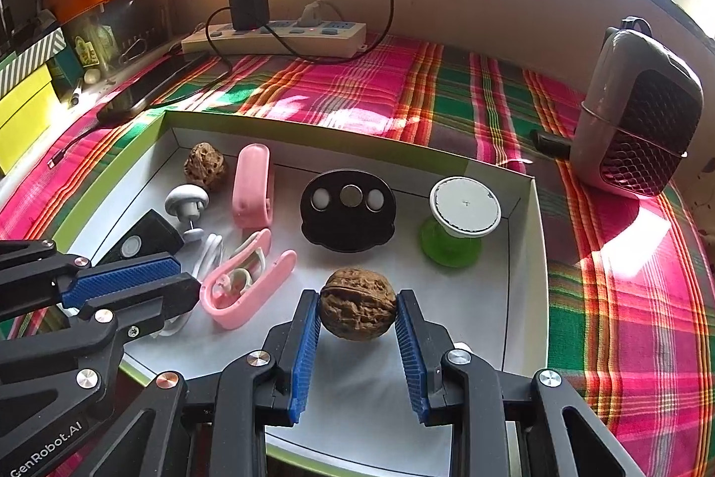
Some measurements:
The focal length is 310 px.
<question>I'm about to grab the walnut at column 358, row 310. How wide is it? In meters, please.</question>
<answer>0.029 m</answer>
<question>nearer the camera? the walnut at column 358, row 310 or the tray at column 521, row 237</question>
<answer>The walnut</answer>
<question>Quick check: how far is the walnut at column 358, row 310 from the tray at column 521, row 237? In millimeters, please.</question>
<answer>94 mm</answer>
